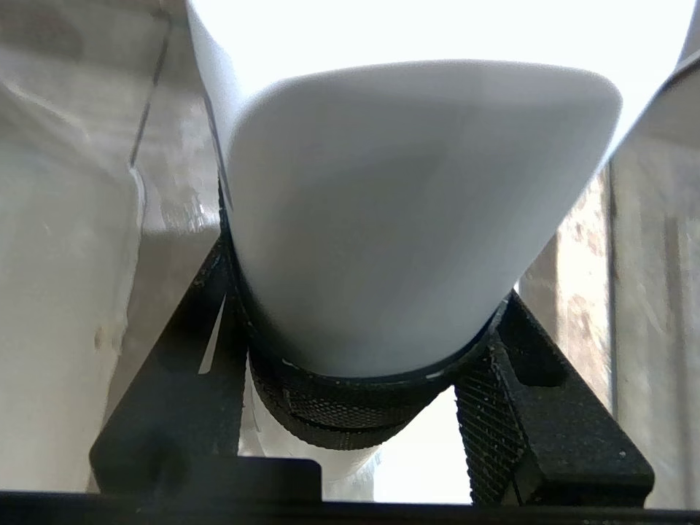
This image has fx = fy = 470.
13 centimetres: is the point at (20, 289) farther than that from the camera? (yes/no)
Yes

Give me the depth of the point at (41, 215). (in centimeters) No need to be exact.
31

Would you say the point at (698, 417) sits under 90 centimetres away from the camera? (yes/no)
Yes

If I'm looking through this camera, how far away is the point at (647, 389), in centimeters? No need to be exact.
36

